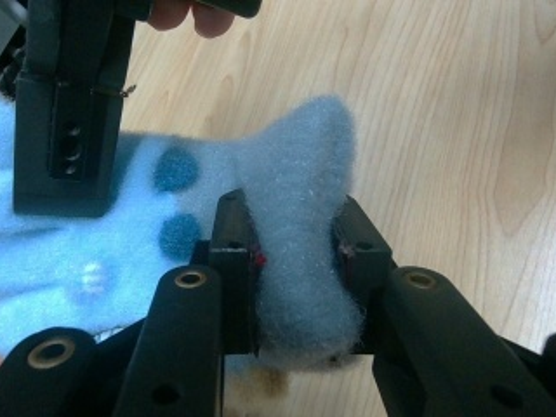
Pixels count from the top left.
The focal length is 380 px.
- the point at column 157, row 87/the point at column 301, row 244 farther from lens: the point at column 157, row 87
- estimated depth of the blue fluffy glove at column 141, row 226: 10 cm
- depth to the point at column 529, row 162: 22 cm
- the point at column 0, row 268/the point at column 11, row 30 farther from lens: the point at column 11, row 30
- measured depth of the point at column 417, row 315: 6 cm
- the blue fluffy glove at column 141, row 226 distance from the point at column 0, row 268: 5 cm
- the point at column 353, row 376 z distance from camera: 20 cm
